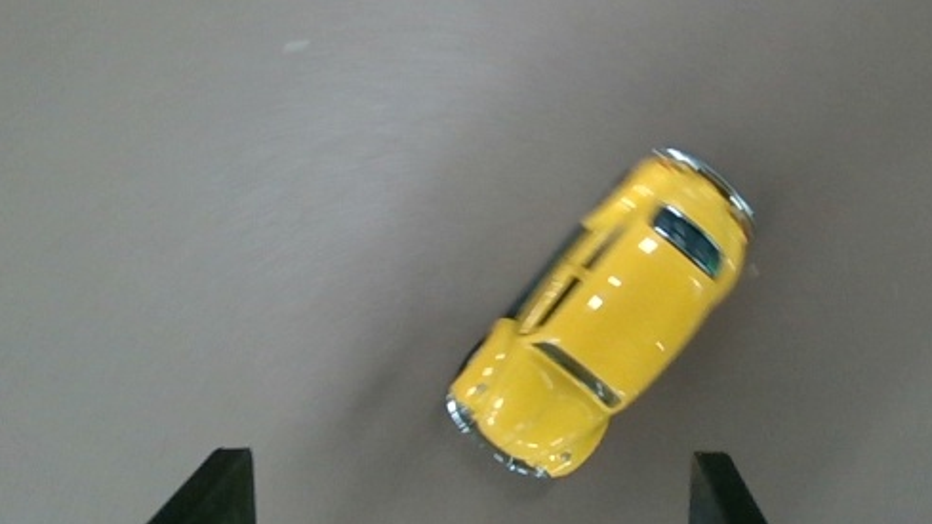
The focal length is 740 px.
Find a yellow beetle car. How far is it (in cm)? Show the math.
Pixel: (620, 300)
Edges: (491, 451), (722, 179)
Apparent size = sqrt((722 - 491)^2 + (451 - 179)^2) = 357 px
Real size ≈ 10.7 cm
Distance from the camera = focal length * real size / apparent size = 740 * 10.7 / 357 = 22.2 cm
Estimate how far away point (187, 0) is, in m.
0.23
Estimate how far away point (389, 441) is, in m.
0.24
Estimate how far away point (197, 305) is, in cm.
23.5
